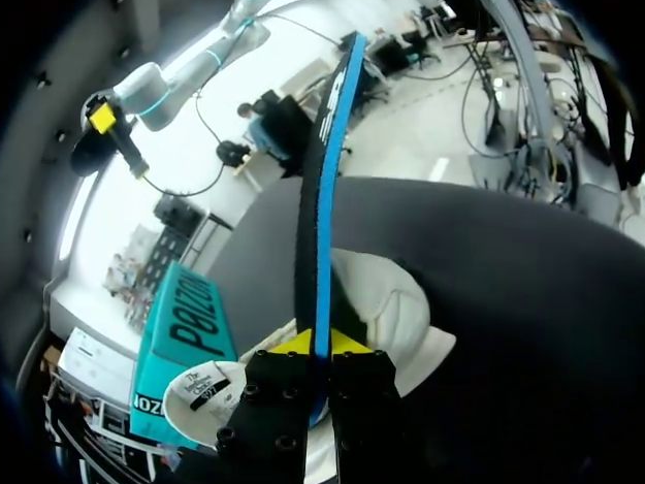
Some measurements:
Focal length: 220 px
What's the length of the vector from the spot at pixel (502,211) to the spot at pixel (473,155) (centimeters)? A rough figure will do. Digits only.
79
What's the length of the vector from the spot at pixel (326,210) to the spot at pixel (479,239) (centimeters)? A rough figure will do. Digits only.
17
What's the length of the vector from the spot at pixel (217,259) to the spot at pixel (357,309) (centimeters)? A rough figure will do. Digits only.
77
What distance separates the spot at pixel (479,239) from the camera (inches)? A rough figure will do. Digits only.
7
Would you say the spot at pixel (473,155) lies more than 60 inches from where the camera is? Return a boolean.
False
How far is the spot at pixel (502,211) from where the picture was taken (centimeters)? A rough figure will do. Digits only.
16
